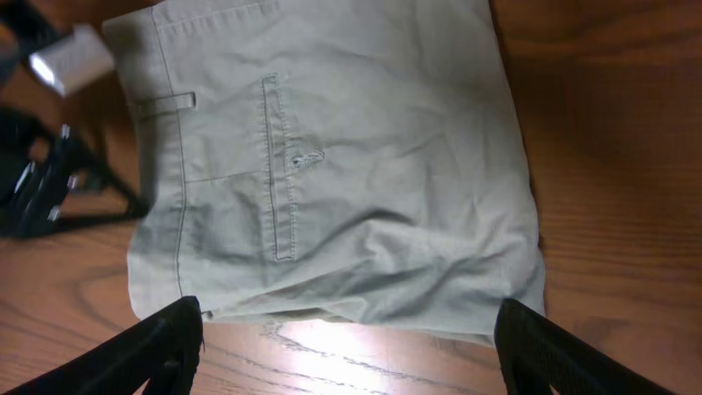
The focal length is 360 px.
For this image, determine the depth of the spot at pixel [238, 291]. I need it in cm. Return JSON.
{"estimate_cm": 26.2}
How far away does the spot at pixel [634, 79] sit from the point where this was shot in cm? Return JSON.
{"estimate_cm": 24.7}
I'm wondering how far the spot at pixel [484, 32] is from the spot at pixel [634, 79]. I need it in cm. Return JSON.
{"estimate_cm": 10.8}
How far apart, point to point, are the spot at pixel [238, 291] and the spot at pixel [523, 254] in cm? Return JSON.
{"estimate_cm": 20.4}
How far are the spot at pixel [376, 277] and the spot at pixel [396, 279] from each other in cm? Return JSON.
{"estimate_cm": 1.4}
Camera distance of the spot at pixel [484, 32] in cm? Return JSON.
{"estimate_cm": 26.2}
